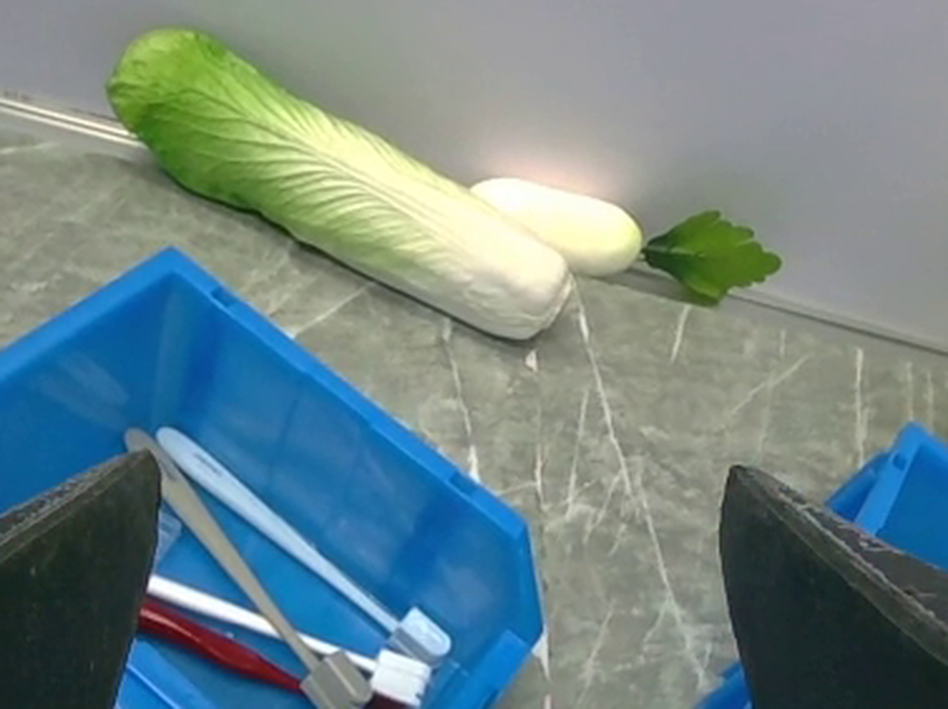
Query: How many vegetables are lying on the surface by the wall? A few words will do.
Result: Two vegetables
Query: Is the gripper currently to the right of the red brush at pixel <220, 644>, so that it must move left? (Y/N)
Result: Y
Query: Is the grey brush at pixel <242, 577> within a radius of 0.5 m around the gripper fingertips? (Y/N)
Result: Y
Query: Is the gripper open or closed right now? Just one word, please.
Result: Open
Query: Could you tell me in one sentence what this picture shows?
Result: A gripper is held above a grey-green marbled surface with a blue bin of toothbrushes, part of another blue bin, and a napa cabbage and a white radish lying against a grey wall.
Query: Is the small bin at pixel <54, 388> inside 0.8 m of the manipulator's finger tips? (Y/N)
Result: Y
